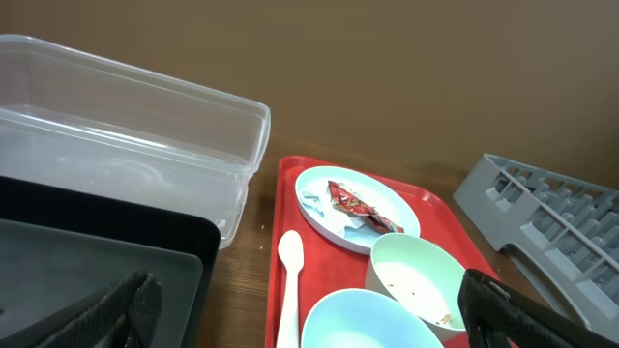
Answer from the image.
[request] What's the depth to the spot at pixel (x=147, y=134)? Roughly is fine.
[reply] About 0.43 m.
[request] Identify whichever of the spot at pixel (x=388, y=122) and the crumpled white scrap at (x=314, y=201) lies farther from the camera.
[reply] The spot at pixel (x=388, y=122).
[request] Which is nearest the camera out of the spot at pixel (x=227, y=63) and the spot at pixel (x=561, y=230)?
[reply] The spot at pixel (x=561, y=230).
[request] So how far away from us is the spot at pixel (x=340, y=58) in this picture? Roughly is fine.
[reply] About 0.55 m.
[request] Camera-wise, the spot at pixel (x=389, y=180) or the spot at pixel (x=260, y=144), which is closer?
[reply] The spot at pixel (x=260, y=144).
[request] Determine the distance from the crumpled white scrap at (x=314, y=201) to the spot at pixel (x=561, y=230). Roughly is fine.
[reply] About 0.33 m.
